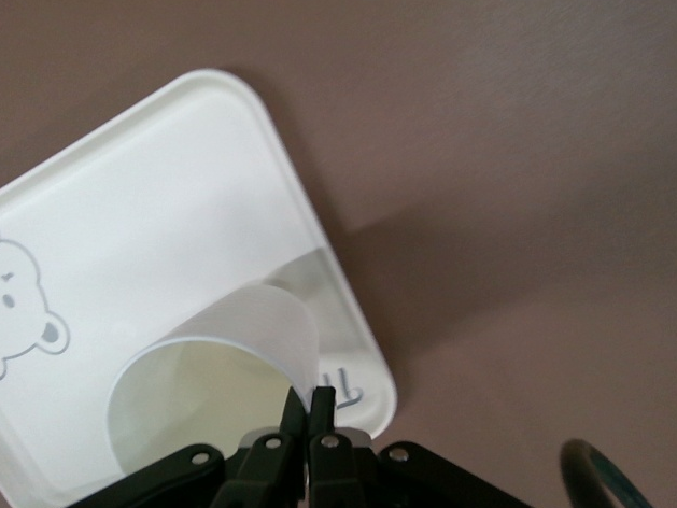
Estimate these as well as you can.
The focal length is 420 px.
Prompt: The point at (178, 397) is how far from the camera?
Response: Maybe 0.182 m.

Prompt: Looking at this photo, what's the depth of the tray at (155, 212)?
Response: Depth: 0.238 m.

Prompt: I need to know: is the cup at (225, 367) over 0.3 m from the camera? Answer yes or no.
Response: No.

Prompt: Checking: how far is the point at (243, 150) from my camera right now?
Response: It's about 0.217 m away.

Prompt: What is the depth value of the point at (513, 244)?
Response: Depth: 0.210 m.

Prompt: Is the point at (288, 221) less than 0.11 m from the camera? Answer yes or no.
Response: No.

